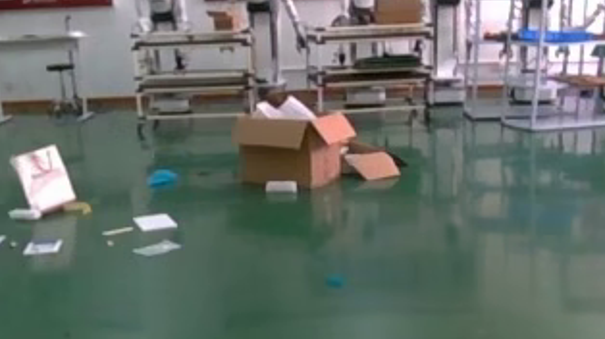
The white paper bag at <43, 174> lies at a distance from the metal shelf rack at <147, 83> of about 2.622m.
